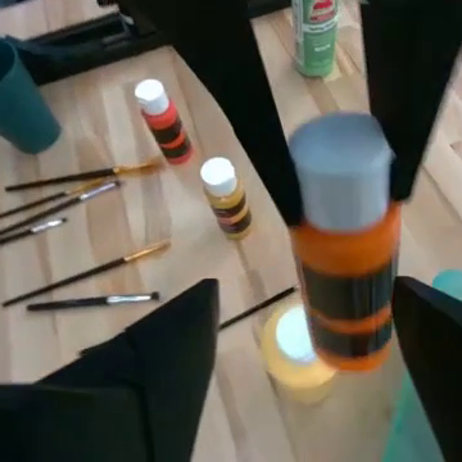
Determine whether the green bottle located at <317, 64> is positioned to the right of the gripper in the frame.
yes
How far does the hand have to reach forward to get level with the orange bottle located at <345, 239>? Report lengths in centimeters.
1.1 cm
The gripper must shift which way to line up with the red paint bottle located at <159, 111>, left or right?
left
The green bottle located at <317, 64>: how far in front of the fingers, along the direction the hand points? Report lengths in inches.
17.2 in
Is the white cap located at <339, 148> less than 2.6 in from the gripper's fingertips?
yes
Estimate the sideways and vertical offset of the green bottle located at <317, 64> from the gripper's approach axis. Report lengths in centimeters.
right by 3.7 cm; up by 6.5 cm
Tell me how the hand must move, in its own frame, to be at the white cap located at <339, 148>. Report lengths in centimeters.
right by 0.5 cm; up by 3.8 cm; forward by 1.0 cm
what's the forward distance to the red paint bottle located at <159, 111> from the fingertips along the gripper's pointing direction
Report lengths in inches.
12.5 in
